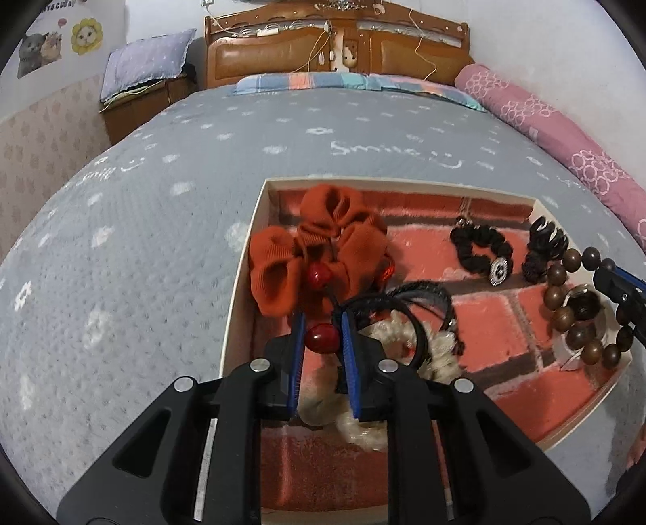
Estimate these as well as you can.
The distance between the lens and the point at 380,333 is 11.9 centimetres.
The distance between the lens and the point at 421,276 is 18.1 centimetres.
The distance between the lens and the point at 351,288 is 14.7 centimetres.
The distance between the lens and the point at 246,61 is 109.9 centimetres.
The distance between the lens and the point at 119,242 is 20.8 centimetres.
